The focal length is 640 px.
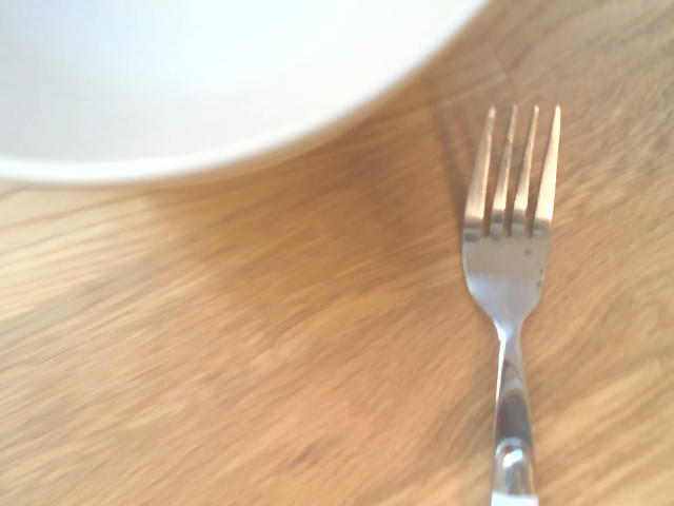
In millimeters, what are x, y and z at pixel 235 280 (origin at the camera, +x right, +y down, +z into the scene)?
(-30, 10, 187)

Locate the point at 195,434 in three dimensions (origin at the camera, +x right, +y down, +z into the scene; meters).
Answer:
(-0.041, 0.054, 0.183)

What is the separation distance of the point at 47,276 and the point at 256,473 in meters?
0.08

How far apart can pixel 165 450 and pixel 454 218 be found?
0.351 feet

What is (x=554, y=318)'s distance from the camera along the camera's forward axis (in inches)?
7.44

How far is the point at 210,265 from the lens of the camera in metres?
0.19

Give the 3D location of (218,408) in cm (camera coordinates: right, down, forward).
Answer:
(-3.4, 4.6, 18.4)

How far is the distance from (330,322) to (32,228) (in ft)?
0.30

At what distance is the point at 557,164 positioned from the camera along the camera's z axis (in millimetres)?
194

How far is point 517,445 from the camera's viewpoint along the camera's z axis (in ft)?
0.59

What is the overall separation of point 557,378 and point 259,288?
0.09 meters

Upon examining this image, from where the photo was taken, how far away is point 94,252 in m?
0.19

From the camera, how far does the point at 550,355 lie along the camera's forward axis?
0.19m

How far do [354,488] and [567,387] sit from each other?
2.69 inches

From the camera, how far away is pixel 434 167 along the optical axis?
0.19m

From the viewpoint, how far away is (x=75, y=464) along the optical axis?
182mm

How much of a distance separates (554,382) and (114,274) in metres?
0.13

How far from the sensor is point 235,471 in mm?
183
